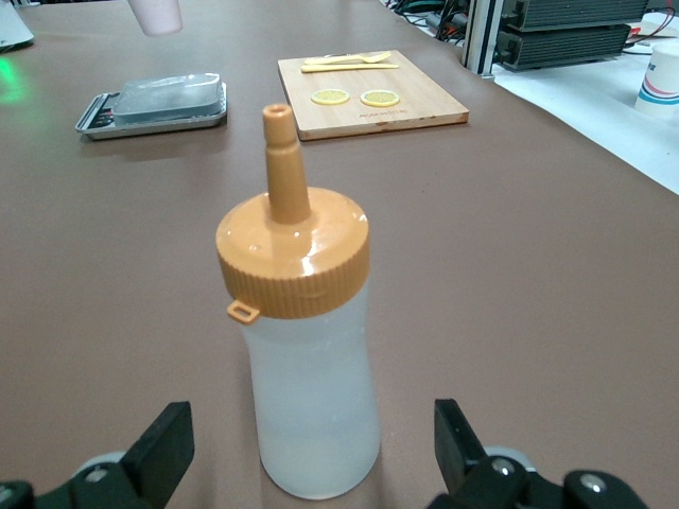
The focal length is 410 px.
Please compute the straight-line distance between the surface at (524, 206) and the surface at (397, 123). (in inches) Return JSON. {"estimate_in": 8.6}
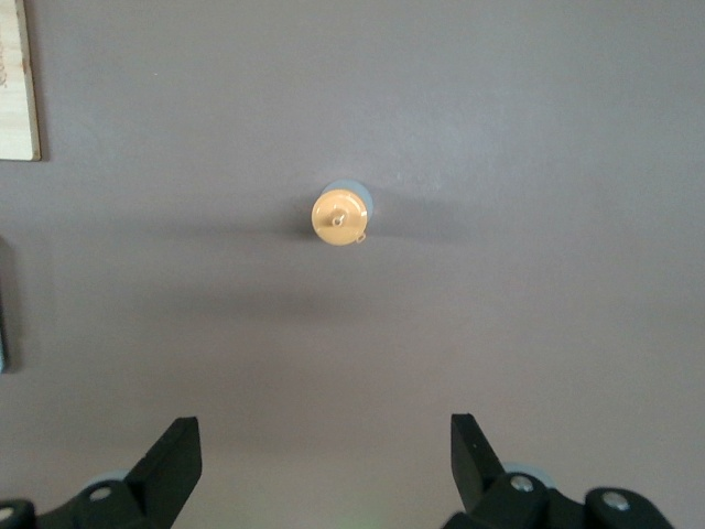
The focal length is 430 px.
Please compute the straight-line distance between the surface at (553, 393) and the surface at (118, 92). (in inches) Return JSON. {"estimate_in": 27.9}
